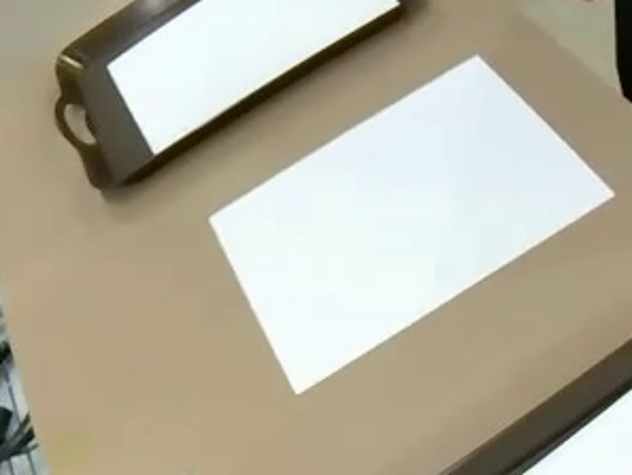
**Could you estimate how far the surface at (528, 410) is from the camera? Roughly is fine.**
51 centimeters.

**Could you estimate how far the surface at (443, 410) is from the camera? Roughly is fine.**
53 centimeters.

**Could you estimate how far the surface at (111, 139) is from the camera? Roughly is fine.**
83 centimeters.

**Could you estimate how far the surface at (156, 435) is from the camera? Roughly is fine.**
61 centimeters.

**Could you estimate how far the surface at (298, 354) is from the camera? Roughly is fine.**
60 centimeters.

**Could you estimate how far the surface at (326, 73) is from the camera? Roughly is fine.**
77 centimeters.

